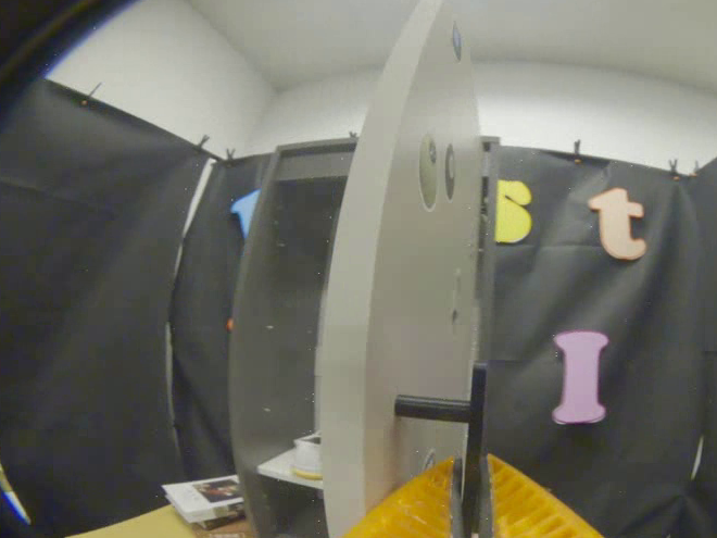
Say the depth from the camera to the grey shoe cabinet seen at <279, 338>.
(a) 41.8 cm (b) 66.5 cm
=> b
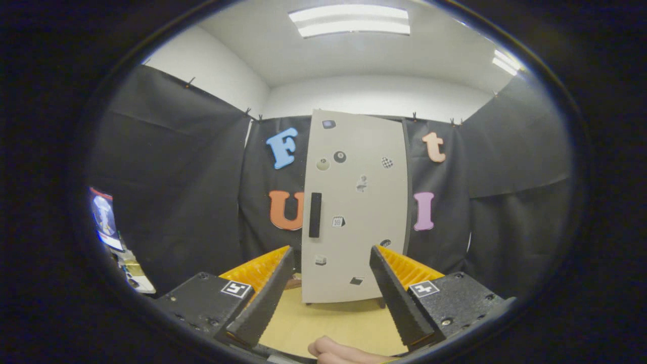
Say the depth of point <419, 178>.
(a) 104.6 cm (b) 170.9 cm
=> a
